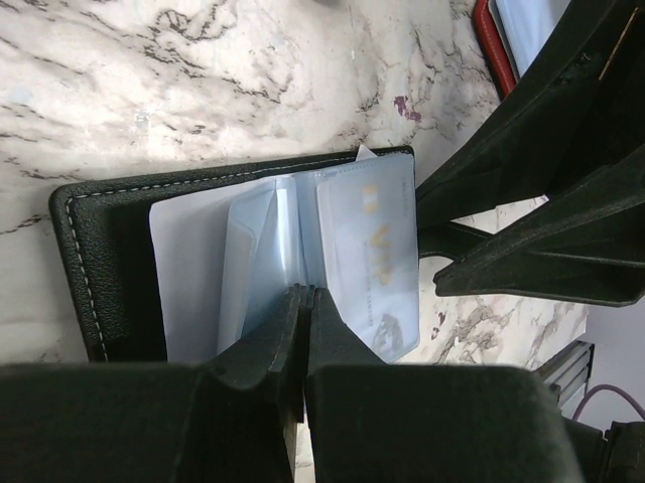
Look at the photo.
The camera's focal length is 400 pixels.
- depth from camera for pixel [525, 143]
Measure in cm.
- 17.1 centimeters
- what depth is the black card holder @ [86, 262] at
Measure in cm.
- 9.8 centimeters
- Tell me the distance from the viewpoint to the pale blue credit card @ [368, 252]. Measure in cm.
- 16.2 centimeters
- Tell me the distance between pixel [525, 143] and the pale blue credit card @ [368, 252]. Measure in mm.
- 85 millimeters
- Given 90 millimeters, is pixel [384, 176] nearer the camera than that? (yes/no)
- no
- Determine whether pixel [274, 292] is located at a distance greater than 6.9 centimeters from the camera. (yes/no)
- yes
